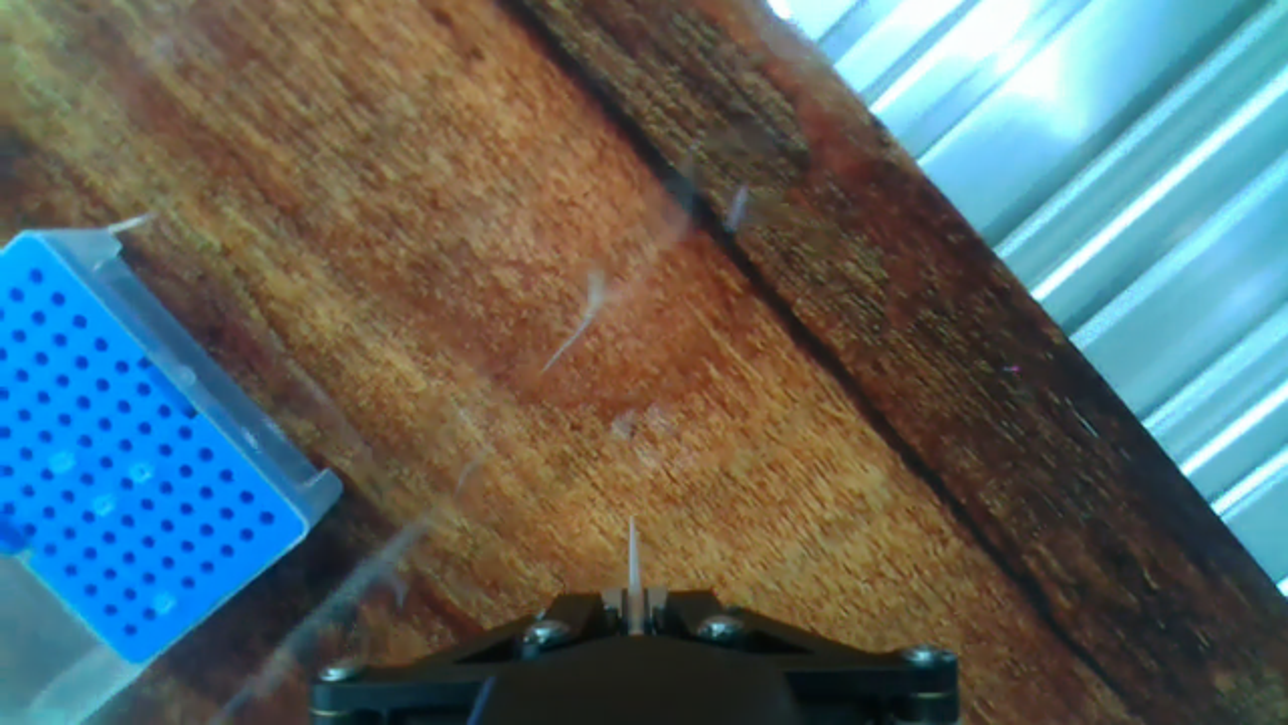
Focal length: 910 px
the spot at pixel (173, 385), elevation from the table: 3.5cm
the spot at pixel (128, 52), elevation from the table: 0.0cm
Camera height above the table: 29.4cm
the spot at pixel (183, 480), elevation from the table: 3.4cm
